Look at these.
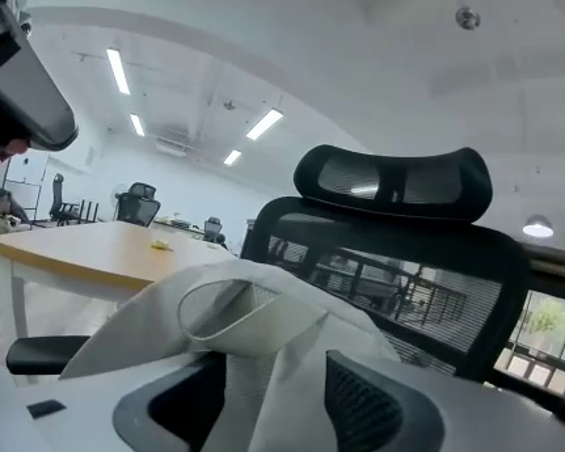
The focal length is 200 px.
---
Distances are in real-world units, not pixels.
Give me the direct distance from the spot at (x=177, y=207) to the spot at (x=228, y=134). approx. 2.56 meters
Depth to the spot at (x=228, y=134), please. approx. 5.21 meters
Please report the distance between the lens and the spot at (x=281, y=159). approx. 5.79 meters
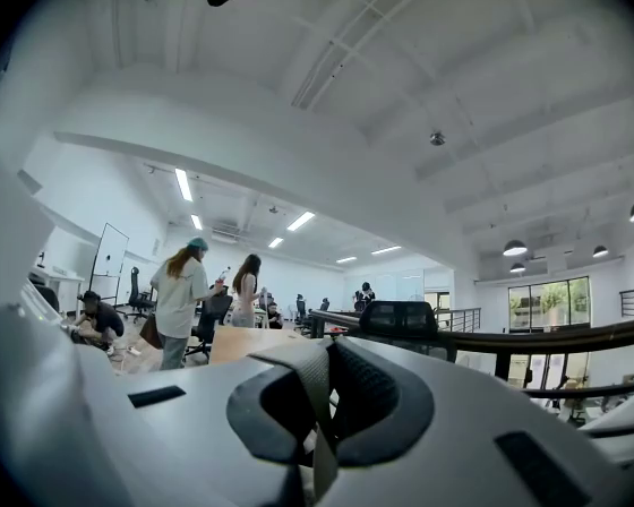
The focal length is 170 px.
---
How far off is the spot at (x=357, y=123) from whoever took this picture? approx. 2.26 meters
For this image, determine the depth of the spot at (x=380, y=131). approx. 2.24 meters
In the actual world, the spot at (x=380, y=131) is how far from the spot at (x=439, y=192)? approx. 2.18 meters
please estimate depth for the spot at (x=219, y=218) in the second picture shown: approx. 5.85 meters
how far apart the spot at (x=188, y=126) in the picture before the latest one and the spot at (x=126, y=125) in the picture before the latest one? approx. 2.17 meters
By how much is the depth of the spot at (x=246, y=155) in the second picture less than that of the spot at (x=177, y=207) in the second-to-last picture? 3.90 meters
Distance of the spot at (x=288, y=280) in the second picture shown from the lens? approx. 6.08 meters
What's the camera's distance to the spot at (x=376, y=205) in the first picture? approx. 0.35 meters
